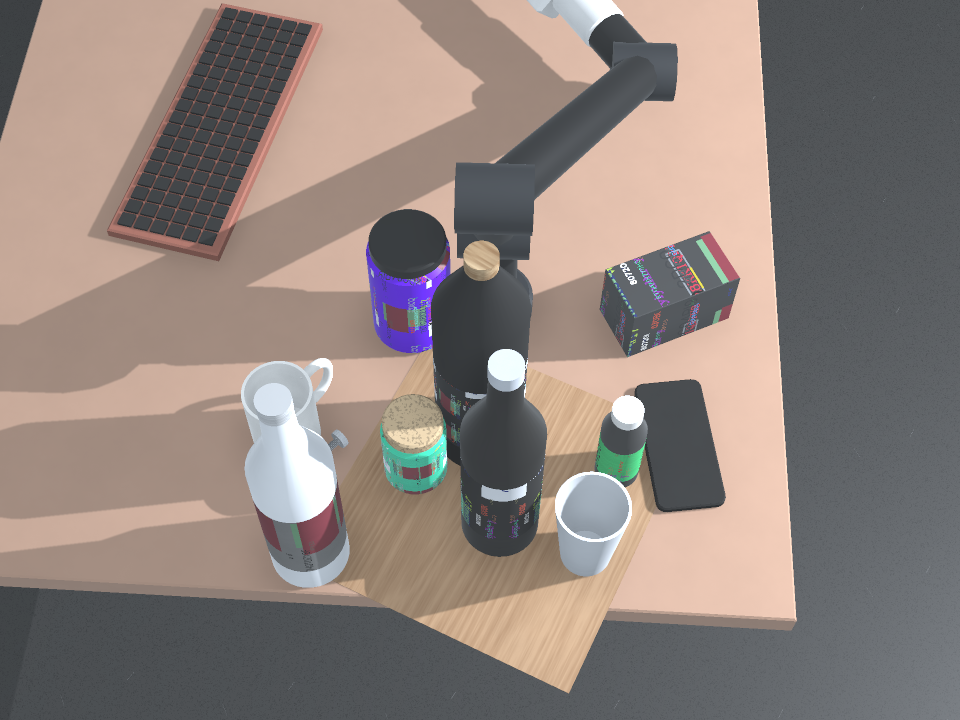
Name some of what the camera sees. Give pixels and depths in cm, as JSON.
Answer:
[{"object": "bottle", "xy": [296, 493], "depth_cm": 116.8}]

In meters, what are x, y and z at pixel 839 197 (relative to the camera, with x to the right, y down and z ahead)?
(0.669, -0.303, 2.592)

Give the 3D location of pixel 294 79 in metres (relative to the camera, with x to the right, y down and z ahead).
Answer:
(-0.219, -0.332, 1.647)

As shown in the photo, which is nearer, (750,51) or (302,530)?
(302,530)

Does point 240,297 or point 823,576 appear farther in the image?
point 823,576

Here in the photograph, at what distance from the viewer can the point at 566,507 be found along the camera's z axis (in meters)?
1.31

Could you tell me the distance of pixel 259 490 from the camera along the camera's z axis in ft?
3.85

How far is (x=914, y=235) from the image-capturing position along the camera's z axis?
8.359ft

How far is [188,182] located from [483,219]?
471 millimetres

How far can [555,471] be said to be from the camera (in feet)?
4.59

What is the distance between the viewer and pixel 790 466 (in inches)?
90.71

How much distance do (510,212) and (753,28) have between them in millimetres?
632

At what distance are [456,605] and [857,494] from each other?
114.9cm

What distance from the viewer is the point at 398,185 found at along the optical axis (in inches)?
62.36

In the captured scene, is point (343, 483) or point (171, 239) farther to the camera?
point (171, 239)

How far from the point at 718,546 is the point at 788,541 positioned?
69mm

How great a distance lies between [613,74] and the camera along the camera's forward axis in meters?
1.50

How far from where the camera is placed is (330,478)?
1.19 meters
